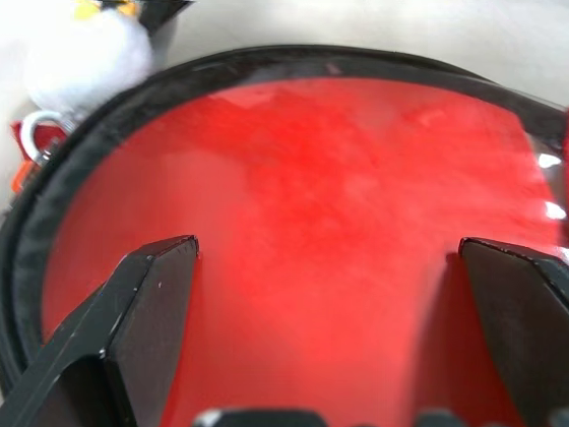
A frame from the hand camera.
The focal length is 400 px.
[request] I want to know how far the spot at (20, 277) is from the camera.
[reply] approx. 10.3 cm
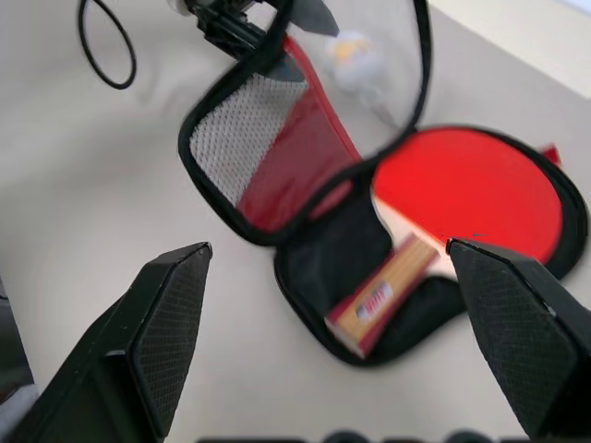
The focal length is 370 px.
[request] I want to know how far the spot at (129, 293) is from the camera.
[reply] approx. 7.1 cm
